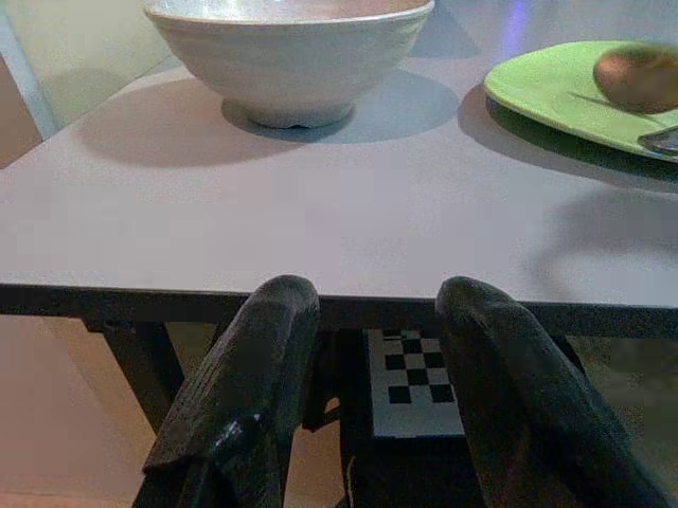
- Please report the distance between the lens and the spot at pixel [265, 251].
1: 43 mm
2: 374 mm
3: 88 mm
4: 182 mm
- 4: 182 mm
- How far off is the spot at pixel [45, 199] from the spot at pixel [527, 76]?
1: 333 mm
2: 655 mm
- 1: 333 mm
- The spot at pixel [184, 222] and the spot at pixel [265, 251]: distance?
1: 191 mm
2: 392 mm
3: 93 mm
4: 45 mm
- 4: 45 mm
- How far off is the spot at pixel [503, 271] from the spot at pixel [592, 159]?
1: 62 mm
2: 237 mm
3: 122 mm
- 3: 122 mm
- depth of the spot at pixel [527, 76]
1: 163 mm
2: 329 mm
- 2: 329 mm
- Less than 200 mm from the camera: is that where the spot at pixel [503, 271] is?
1: No
2: Yes
- 2: Yes
- Quick one: depth of the spot at pixel [184, 222]?
1: 114 mm
2: 341 mm
3: 66 mm
4: 198 mm
- 4: 198 mm
- Answer this for the image: the spot at pixel [592, 159] closer to the camera than the spot at pixel [212, 230]?
1: No
2: Yes
- 1: No
